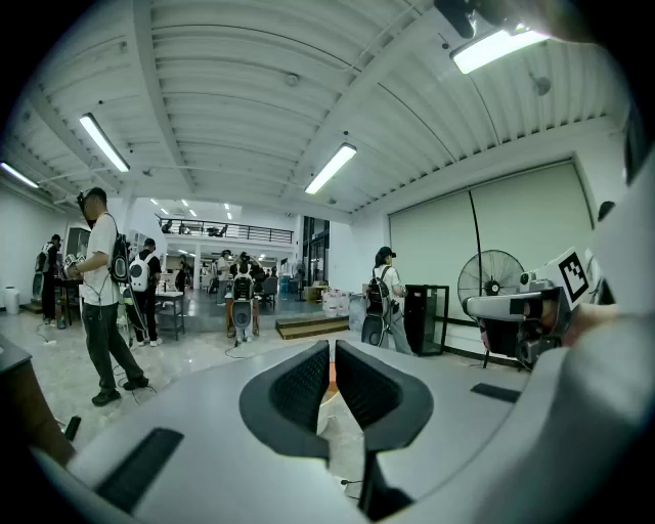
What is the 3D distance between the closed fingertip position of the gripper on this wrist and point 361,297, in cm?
300.1

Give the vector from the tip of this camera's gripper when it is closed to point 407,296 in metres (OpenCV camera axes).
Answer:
(1.206, 0.464, 2.139)

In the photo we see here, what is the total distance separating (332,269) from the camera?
505.4 centimetres

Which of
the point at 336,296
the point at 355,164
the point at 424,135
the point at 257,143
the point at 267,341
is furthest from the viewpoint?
the point at 336,296

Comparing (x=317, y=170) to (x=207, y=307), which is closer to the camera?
(x=317, y=170)

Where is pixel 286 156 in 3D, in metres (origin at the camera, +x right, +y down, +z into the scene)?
(-0.654, -1.596, 1.987)

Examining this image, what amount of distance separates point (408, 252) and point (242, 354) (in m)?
3.445

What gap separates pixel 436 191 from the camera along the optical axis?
2189 millimetres

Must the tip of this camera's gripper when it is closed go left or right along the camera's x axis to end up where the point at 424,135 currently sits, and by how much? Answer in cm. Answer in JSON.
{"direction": "right", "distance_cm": 116.6}

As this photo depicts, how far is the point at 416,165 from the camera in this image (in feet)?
6.665

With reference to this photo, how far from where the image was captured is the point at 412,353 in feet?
6.483

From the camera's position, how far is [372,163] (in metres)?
2.125

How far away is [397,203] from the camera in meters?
2.868

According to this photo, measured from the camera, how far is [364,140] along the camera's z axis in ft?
5.505

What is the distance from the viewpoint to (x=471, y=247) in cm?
193.5

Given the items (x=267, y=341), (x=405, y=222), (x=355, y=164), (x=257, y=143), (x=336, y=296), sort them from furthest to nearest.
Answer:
(x=336, y=296), (x=405, y=222), (x=267, y=341), (x=355, y=164), (x=257, y=143)

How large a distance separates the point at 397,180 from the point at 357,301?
2.470 m

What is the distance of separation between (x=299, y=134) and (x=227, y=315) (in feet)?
10.034

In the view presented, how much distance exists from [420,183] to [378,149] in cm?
111.6

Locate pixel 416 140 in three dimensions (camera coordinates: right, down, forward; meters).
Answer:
(1.113, -1.594, 1.545)

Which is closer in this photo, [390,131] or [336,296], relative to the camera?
[390,131]

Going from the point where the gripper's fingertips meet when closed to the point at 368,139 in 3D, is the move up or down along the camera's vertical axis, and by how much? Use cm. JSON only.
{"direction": "up", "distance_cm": 165.2}

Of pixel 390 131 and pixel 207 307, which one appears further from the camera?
pixel 207 307

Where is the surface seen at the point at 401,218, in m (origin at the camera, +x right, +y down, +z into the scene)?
(1.554, -0.976, 3.125)

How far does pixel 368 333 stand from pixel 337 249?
330.6 cm

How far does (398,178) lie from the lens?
2.457 meters

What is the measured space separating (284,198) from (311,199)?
628 mm
